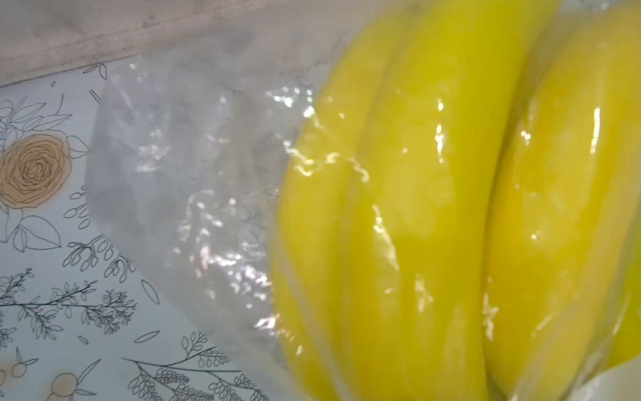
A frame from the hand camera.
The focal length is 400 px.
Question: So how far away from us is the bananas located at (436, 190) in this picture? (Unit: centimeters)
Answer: 7.3 cm

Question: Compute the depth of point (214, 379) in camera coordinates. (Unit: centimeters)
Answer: 18.2 cm

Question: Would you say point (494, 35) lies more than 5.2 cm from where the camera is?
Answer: yes

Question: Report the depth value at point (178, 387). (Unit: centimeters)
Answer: 18.5 cm

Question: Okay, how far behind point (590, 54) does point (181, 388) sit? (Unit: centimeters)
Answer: 10.6 cm

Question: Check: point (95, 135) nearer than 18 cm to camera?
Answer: no

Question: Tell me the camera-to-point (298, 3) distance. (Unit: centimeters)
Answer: 23.8 cm

